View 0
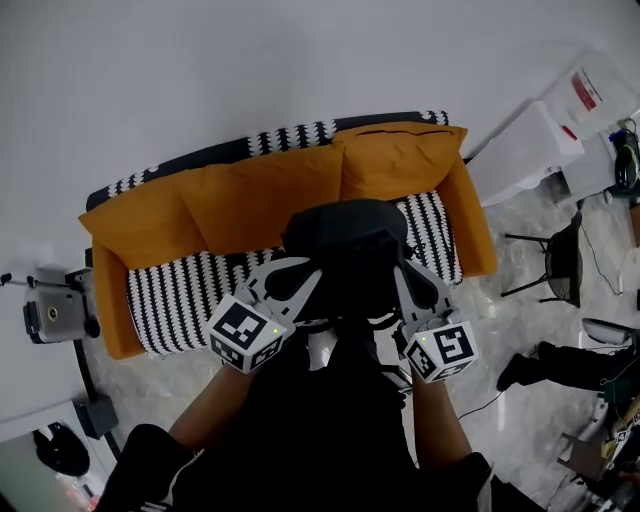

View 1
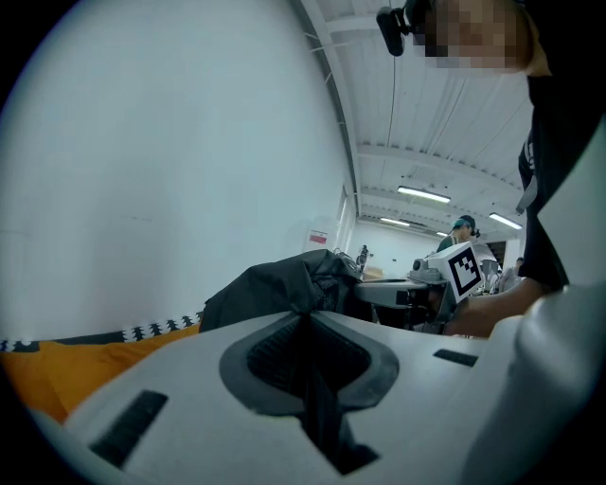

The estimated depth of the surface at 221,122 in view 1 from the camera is forty-two centimetres.
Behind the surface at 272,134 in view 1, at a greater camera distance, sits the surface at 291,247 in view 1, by fifty-two centimetres.
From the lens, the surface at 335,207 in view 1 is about two hundred twenty-nine centimetres away.
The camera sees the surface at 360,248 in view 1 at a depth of five hundred five centimetres.
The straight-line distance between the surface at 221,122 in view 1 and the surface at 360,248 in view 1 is five hundred thirty centimetres.
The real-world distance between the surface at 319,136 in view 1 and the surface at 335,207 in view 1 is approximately one hundred twenty-four centimetres.
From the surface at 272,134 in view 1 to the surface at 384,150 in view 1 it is two hundred ten centimetres.
